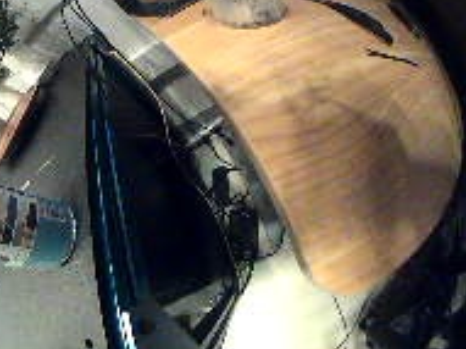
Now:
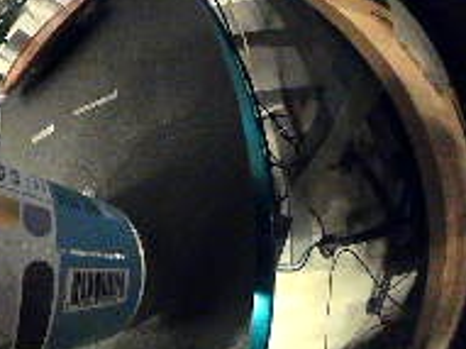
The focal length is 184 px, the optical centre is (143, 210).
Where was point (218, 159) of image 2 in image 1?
[80, 174]
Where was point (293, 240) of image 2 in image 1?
[266, 225]
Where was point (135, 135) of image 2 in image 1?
[58, 175]
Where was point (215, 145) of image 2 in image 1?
[79, 169]
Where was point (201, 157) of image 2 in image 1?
[76, 175]
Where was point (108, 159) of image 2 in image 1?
[51, 189]
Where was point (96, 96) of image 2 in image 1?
[45, 161]
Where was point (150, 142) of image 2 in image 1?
[63, 176]
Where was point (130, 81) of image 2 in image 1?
[57, 151]
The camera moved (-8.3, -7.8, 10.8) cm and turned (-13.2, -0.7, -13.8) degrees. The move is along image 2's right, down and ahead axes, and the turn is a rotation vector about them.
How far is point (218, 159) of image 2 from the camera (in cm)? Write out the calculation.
Same point in image 1: (80, 174)
Lens distortion: small
Corrected for the turn = (80, 174) rotated by (13.2, 0.7, 13.8) degrees = (94, 112)
Parallax in x = 94 - 218 = -124 px
Pixels from centre = 94 - 143 = -49 px
Depth = (focal length * move right - pixels from centre * move ahead) / parallax = (184 * (-8.3) - (-49) * 10.8) / (-124) = (-1527.2 - (-529.2)) / (-124) = -998 / (-124) = 8.0 cm
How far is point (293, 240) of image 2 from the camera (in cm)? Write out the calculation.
Same point in image 1: (266, 225)
Lens distortion: too large to triangulate
Estimated depth ≈ 62.4 cm
